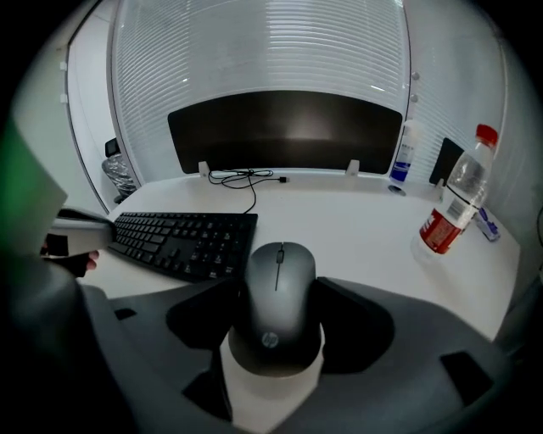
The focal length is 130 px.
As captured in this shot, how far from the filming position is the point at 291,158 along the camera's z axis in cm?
39.4

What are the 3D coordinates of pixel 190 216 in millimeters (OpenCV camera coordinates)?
(-160, 0, 219)

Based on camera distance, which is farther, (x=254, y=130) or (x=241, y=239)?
(x=254, y=130)

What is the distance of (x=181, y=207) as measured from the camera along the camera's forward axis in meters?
0.289

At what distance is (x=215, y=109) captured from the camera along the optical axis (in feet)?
0.979

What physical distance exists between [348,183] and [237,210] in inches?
12.95

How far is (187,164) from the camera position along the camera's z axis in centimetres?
41.6

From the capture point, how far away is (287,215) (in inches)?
9.70

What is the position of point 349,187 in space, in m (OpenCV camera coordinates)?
(0.219, -0.084, 0.334)

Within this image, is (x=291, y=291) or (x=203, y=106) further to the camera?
(x=203, y=106)

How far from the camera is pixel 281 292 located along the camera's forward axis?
3.13 inches

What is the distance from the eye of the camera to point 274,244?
112mm

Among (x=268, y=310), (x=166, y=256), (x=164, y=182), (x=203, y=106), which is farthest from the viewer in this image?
(x=164, y=182)

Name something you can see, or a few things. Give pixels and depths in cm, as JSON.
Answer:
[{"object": "white desk", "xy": [348, 221], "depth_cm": 22.7}, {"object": "mouse", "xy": [277, 315], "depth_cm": 6.9}]

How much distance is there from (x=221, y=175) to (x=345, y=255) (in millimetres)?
451

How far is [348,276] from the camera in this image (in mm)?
146

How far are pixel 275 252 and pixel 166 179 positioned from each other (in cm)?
66.7

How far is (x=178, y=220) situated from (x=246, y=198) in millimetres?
156
